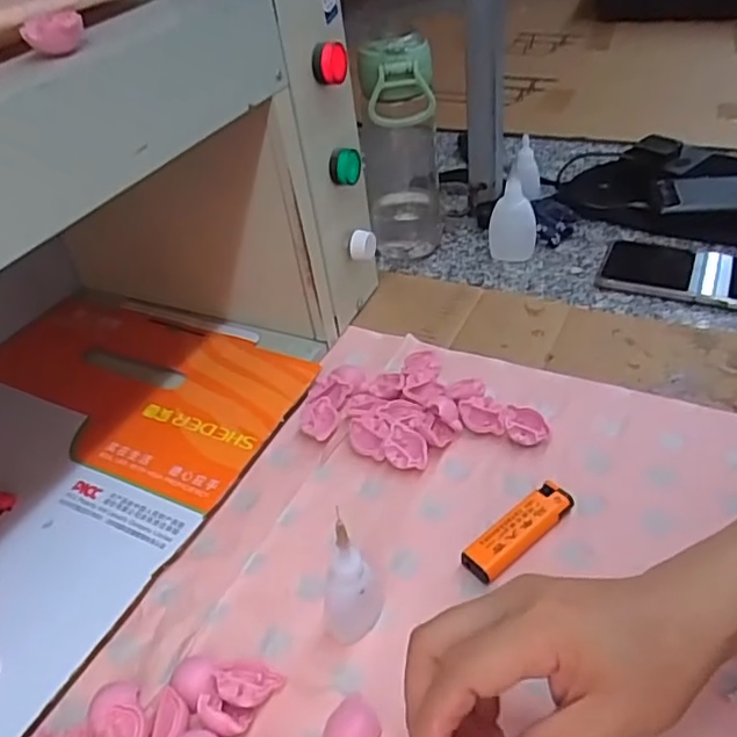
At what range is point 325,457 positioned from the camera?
19.09 inches

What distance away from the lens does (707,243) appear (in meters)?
0.639

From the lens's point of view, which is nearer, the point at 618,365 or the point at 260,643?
the point at 260,643

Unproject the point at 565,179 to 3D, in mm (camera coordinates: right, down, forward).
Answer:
(222, -212, 753)

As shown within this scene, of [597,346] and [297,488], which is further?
[597,346]

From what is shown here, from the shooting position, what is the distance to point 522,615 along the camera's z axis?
24.8cm

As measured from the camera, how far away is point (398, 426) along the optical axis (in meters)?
0.476

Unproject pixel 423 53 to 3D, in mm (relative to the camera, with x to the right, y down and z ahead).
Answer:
(44, -254, 541)

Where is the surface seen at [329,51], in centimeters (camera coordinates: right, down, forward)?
(-2.7, -21.7, 45.9)

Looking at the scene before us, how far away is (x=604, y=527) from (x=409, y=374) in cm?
18.0

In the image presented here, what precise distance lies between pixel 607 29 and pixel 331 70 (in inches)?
30.63

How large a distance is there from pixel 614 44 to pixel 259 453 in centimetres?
87.6

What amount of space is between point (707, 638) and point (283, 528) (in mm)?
259

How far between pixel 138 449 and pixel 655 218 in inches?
20.77

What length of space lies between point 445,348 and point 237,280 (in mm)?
184

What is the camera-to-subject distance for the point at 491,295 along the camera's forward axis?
2.020 feet

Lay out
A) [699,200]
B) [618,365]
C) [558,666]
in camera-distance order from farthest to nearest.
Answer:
[699,200] > [618,365] > [558,666]

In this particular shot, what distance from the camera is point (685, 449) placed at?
0.454 m

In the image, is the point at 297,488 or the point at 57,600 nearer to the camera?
the point at 57,600

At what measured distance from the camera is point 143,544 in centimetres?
42.8

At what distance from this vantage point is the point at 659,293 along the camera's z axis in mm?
589

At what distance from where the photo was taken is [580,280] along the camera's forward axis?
0.626m

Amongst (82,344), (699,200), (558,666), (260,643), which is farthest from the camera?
(699,200)
